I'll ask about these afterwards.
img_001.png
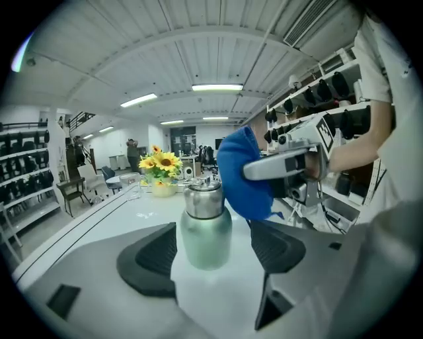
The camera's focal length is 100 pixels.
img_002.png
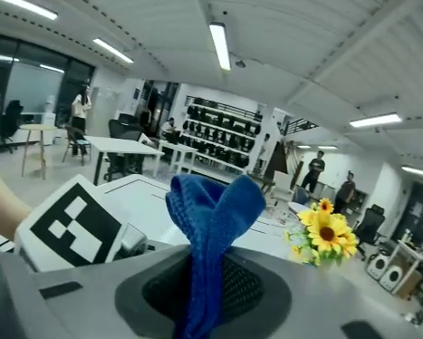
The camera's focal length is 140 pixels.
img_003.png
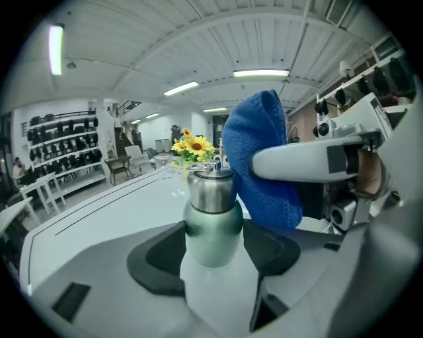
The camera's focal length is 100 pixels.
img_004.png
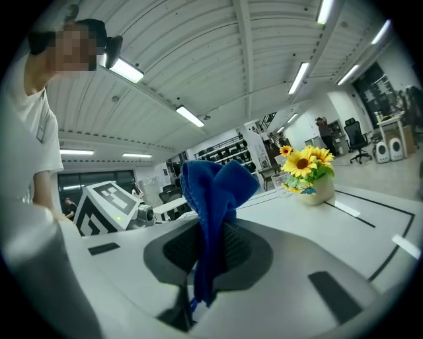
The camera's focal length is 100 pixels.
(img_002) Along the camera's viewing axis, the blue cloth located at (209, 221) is 9.4 cm out.
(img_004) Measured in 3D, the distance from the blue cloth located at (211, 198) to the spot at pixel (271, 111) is 470.0 cm.
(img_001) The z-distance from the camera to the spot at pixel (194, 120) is 475.8 cm.
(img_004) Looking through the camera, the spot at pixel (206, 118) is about 261.6 cm away.
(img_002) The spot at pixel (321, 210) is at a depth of 24.1 cm.
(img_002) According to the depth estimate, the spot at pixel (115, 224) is 9.8 cm from the camera.
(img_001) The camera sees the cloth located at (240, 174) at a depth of 14.2 cm.
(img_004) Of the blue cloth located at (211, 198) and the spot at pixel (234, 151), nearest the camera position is the blue cloth located at (211, 198).
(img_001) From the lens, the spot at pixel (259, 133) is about 368.2 cm away.
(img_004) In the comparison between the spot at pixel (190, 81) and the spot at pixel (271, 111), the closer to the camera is the spot at pixel (190, 81).
